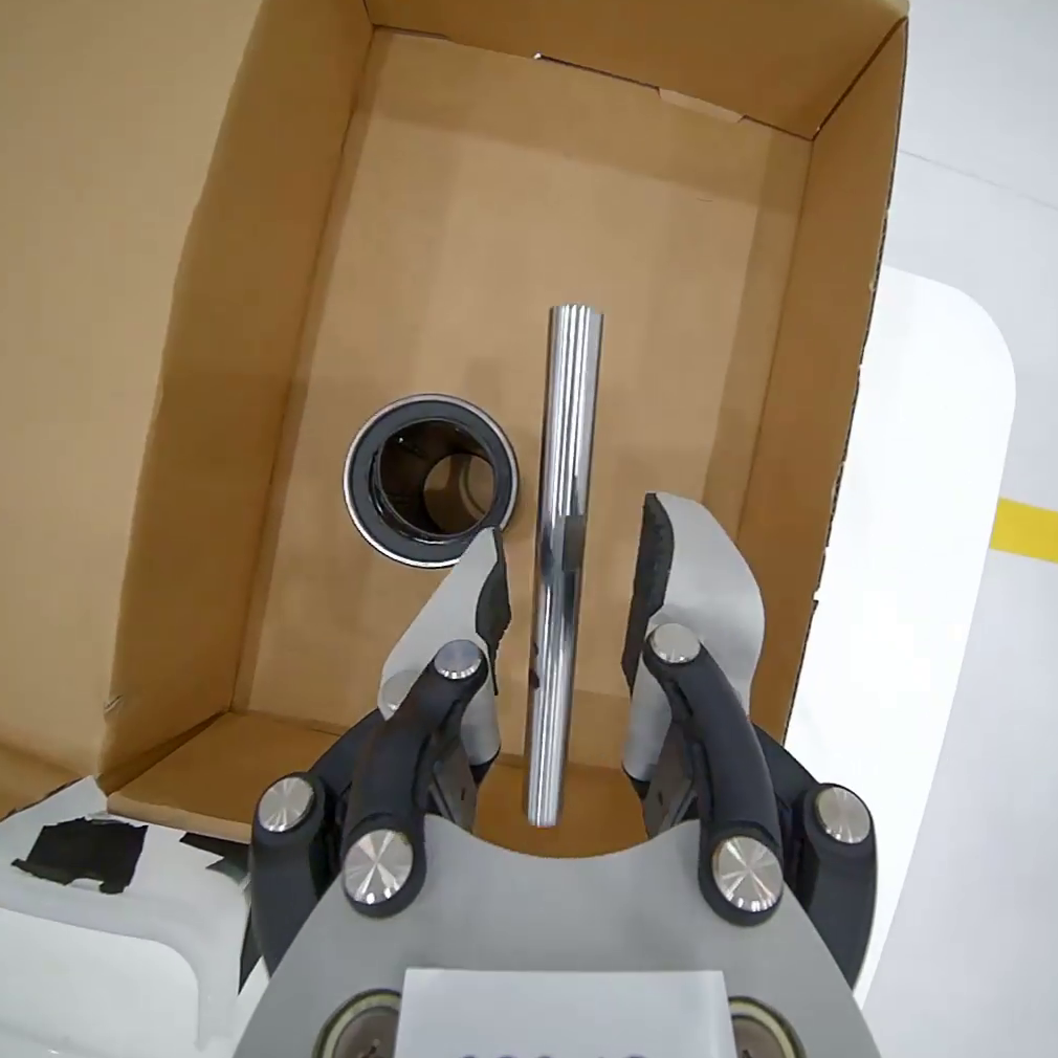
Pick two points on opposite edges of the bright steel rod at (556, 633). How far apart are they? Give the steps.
Actual size ≈ 13.9 cm
Edges: (545, 828), (577, 304)
Size in the image = √((577 − 545)² + (828 − 304)²) = 525 px
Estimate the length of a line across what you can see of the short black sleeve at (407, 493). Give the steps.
Actual size ≈ 5.0 cm
Edges: (357, 530), (499, 427)
Size in the image = √((499 − 357)² + (530 − 427)²) = 175 px
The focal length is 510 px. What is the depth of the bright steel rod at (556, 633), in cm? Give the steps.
Distance = focal length × actual size / size in the image = 510 × 13.9 / 525 = 13.5 cm
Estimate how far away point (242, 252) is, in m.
0.170
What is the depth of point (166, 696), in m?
0.181
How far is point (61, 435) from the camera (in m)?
0.149
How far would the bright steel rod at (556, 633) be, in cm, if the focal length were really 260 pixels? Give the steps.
Distance = focal length × actual size / size in the image = 260 × 13.9 / 525 = 6.9 cm
